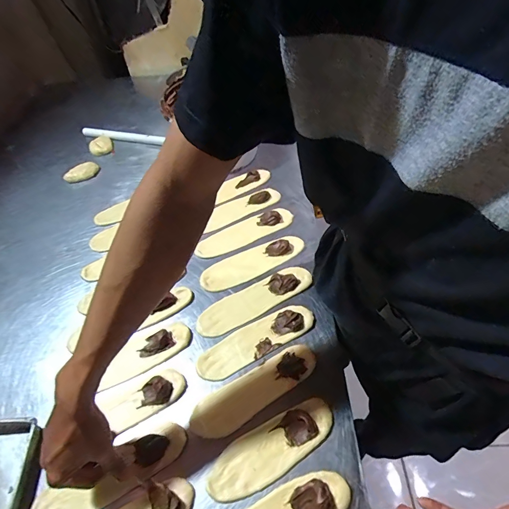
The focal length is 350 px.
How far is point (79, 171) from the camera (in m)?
0.874
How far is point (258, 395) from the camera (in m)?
0.524
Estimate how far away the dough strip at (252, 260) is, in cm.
67.4
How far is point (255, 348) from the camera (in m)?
0.562
